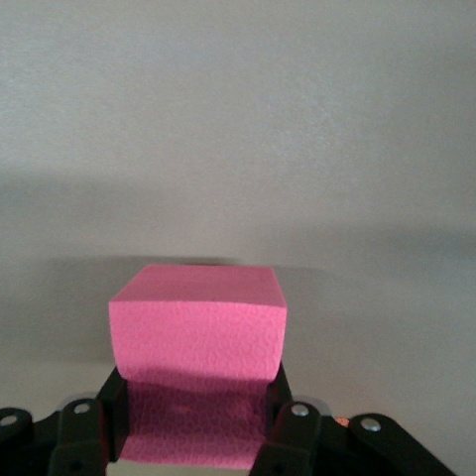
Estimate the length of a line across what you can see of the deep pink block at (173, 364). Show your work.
Actual size ~ 5.5 cm
Endpoints: (117, 363), (277, 368)
Size in pixels = sqrt((277 - 117)**2 + (368 - 363)**2) = 160 px
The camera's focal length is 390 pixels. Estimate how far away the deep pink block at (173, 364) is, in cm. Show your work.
Distance = focal length * actual size / size in pixels = 390 * 5.5 / 160 = 13.4 cm
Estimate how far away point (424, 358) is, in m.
0.242
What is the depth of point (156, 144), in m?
0.207
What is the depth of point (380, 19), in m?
0.201
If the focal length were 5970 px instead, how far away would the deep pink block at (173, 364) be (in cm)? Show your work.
Distance = focal length * actual size / size in pixels = 5970 * 5.5 / 160 = 205.2 cm
